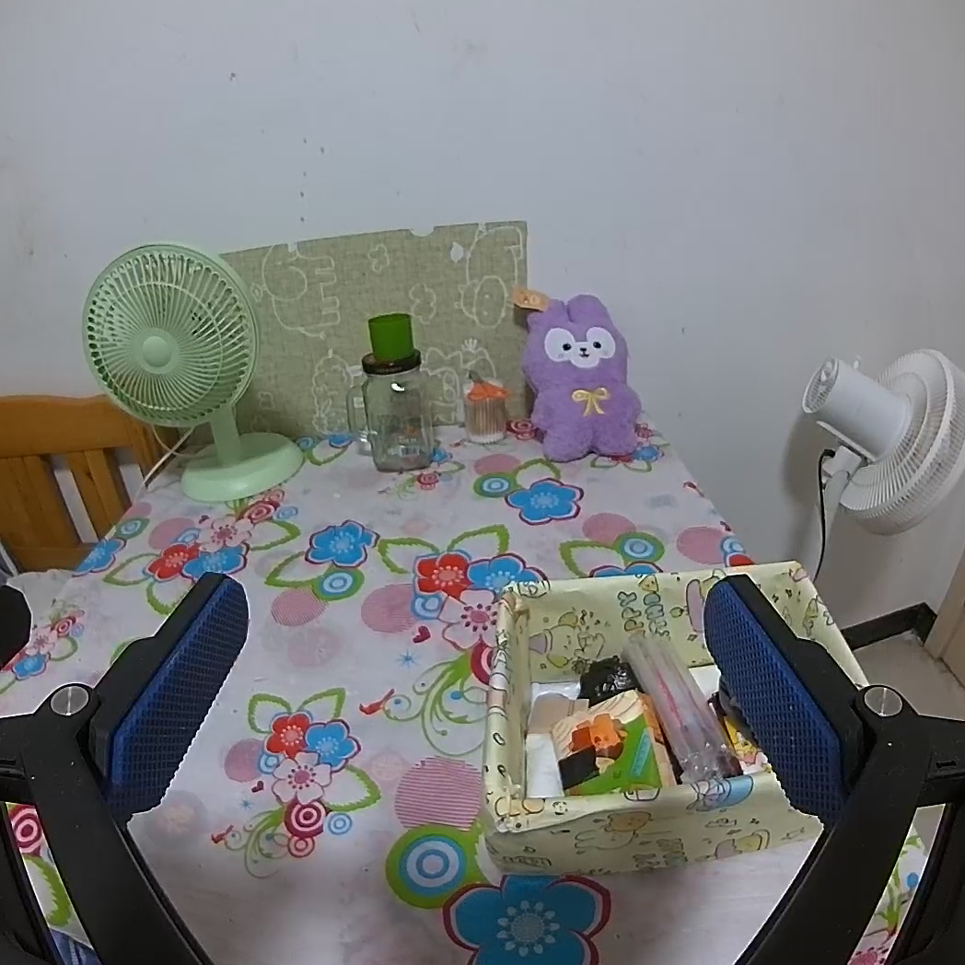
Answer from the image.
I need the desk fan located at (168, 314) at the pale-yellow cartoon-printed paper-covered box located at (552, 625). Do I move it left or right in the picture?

right

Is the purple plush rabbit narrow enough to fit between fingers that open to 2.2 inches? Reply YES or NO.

NO

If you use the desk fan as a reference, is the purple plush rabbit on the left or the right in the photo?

right

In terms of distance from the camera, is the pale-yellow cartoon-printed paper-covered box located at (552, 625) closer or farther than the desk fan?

closer

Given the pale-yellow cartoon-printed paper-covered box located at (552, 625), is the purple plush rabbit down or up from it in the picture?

up

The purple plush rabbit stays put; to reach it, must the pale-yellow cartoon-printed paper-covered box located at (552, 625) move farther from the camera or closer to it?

farther

